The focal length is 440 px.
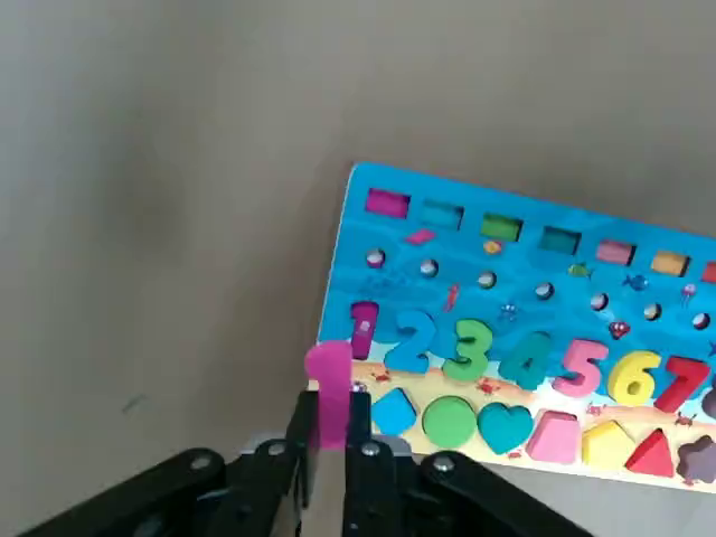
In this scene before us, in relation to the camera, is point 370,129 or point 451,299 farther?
point 451,299

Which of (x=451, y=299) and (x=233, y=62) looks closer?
(x=233, y=62)

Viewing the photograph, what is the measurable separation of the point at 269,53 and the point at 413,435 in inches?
9.43

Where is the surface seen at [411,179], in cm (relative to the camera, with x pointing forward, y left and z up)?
(24.4, -2.9, 5.3)

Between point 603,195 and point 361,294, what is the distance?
157 millimetres

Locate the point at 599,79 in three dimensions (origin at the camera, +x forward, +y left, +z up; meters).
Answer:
(0.244, -0.135, 0.110)

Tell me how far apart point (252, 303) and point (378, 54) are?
0.156 m

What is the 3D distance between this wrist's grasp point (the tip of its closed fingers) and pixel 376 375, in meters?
0.113

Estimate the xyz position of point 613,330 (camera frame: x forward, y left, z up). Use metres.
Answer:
(0.275, -0.162, -0.036)

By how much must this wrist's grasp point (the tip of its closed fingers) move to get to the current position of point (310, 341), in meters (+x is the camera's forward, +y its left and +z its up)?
(0.109, 0.022, 0.010)

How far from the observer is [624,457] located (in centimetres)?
29.3

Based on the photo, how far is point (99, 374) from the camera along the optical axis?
259 mm

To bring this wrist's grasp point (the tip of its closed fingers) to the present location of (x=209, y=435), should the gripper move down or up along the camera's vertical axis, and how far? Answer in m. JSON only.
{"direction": "down", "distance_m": 0.051}

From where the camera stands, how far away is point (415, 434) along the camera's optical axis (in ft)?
0.905

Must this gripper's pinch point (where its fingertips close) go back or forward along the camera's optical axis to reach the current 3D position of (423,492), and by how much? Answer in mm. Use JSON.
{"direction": "back", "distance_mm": 55}

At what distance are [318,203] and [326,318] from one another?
6.7 cm

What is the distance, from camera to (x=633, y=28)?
0.239m

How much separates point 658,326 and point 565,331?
0.204 ft

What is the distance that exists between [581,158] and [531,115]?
4.0 cm

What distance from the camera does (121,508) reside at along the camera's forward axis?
0.286ft

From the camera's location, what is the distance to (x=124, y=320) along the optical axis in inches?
9.97

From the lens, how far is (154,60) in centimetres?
22.5

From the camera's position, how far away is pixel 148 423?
268 mm

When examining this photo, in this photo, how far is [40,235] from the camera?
0.239 metres

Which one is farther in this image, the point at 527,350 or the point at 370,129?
the point at 527,350
